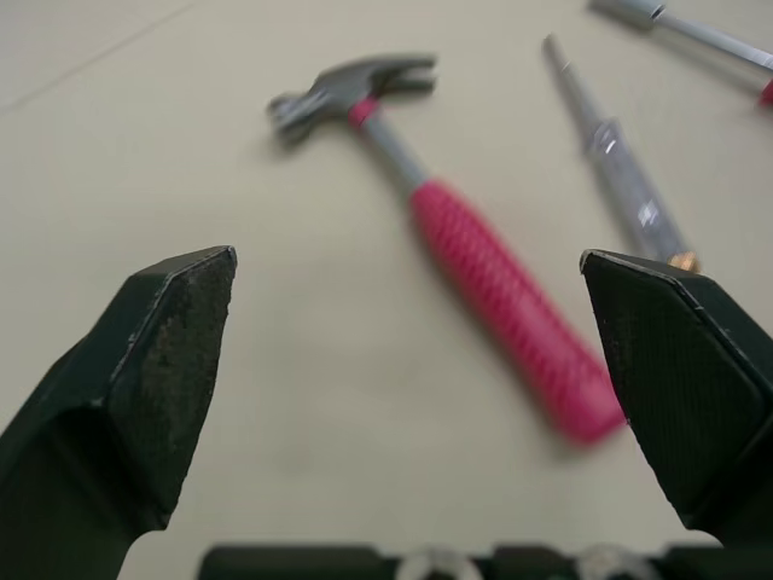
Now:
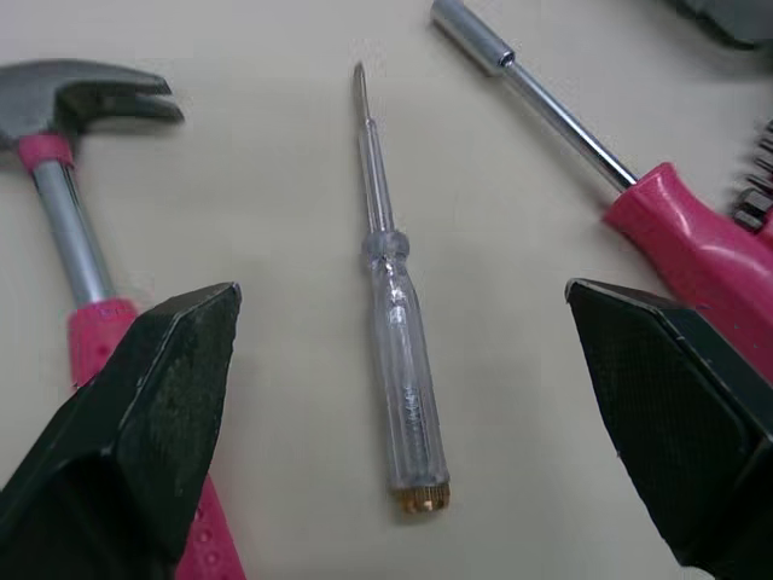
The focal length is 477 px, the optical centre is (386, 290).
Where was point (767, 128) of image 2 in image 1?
out of view
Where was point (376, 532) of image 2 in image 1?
hidden
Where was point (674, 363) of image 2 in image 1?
on the gripper
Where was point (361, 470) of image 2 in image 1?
hidden
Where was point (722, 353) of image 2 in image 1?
on the gripper
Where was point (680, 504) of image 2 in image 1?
on the gripper
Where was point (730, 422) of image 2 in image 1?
on the gripper
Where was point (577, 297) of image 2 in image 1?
on the gripper
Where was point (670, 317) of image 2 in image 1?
on the gripper
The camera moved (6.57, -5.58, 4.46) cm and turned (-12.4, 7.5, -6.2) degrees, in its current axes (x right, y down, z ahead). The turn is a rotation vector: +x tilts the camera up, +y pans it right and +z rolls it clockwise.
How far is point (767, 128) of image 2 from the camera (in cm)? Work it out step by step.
Match in image 1: out of view, so can't triangulate
Depth by eye ≈ 15.6 cm
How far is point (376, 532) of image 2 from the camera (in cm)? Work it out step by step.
Match in image 1: hidden, so can't triangulate
Depth by eye ≈ 11.3 cm
